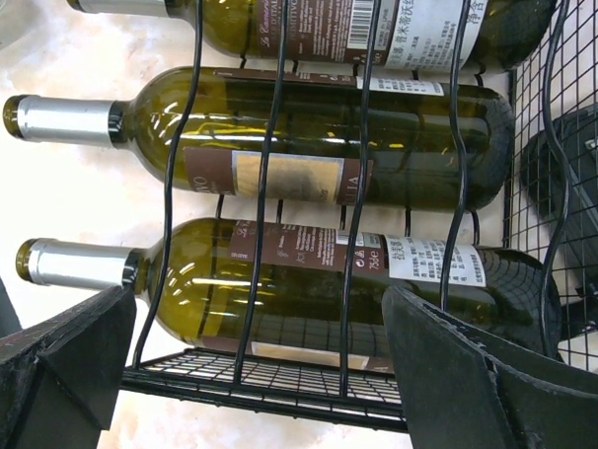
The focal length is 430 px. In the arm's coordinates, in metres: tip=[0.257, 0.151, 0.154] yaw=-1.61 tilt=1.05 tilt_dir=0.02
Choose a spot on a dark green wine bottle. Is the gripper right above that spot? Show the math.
Dark green wine bottle: at (507, 24)
Going straight down, the gripper lands at: (268, 304)
Gap right in the picture ≈ 0.132 m
Gap up in the picture ≈ 0.154 m
Picture right, in the arm's axes = (cos(yaw), sin(yaw)) = (cos(-1.61), sin(-1.61)) = (-0.039, -0.999)
Picture up, in the arm's axes = (-sin(yaw), cos(yaw)) = (0.999, -0.039)
Move = gap right × picture right + gap up × picture up = 0.132 × (-0.039, -0.999) + 0.154 × (0.999, -0.039) = (0.149, -0.138) m
New position = tip + move = (0.257, 0.151) + (0.149, -0.138) = (0.406, 0.013) m
Distance to move = √(0.149² + (-0.138)²) = 0.203 m
Lined up (within 0.02 m)? 0.203 ≥ 0.02, so no
